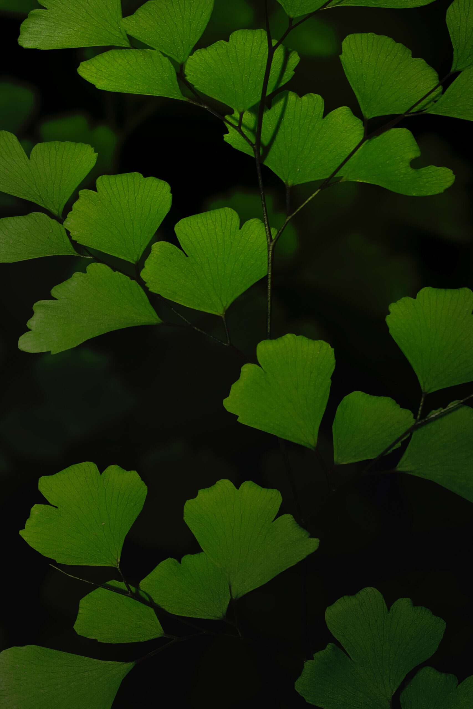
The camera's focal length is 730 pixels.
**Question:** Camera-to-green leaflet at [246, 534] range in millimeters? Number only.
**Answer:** 94

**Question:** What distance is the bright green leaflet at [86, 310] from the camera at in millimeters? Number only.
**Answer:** 97

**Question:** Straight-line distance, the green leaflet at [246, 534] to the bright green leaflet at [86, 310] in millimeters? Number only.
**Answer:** 36

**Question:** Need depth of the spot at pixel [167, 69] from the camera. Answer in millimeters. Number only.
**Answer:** 93

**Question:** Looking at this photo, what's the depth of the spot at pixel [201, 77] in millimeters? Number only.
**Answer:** 92

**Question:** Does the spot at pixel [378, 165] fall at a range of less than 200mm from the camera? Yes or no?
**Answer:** yes

